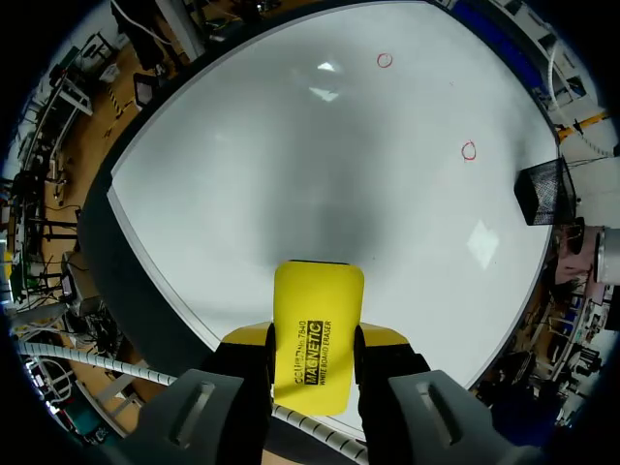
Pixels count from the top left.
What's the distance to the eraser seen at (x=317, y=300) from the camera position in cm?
Around 9.5 cm.
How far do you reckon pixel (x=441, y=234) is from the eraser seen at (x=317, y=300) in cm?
roughly 15.5 cm
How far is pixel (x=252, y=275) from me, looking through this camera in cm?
Somewhere near 17.0 cm.
